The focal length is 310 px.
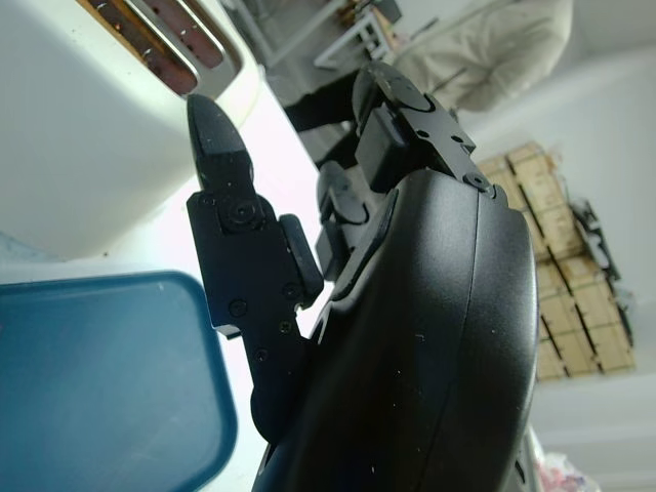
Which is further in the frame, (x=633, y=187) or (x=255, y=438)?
(x=633, y=187)

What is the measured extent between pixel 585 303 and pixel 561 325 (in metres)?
0.278

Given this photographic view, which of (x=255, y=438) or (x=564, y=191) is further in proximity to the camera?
(x=564, y=191)

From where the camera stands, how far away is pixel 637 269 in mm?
2717

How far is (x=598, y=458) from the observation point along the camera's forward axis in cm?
273.0

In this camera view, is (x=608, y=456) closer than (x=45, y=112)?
No

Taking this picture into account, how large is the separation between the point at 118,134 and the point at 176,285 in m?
0.163

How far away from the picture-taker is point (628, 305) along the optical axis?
2.714 metres

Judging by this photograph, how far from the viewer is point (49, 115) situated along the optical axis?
0.123 meters

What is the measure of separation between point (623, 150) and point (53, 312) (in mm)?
3814

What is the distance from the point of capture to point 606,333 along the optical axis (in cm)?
266.8

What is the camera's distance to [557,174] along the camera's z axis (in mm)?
2697

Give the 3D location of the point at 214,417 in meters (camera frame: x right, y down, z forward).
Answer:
(-0.085, 0.142, 0.250)

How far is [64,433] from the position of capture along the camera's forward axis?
17.7 cm

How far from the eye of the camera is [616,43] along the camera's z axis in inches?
106.93

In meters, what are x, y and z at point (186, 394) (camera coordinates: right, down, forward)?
(-0.104, 0.118, 0.240)

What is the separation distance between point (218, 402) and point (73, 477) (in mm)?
103

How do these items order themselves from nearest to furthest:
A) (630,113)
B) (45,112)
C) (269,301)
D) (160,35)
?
1. (269,301)
2. (45,112)
3. (160,35)
4. (630,113)

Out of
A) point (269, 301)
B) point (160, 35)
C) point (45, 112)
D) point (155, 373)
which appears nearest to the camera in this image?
point (269, 301)

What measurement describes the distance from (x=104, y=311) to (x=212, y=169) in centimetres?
19.5

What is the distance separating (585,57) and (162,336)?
162.43 inches

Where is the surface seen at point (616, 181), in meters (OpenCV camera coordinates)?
(2.618, -0.530, 2.670)

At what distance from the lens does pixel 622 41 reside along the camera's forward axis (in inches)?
105.15
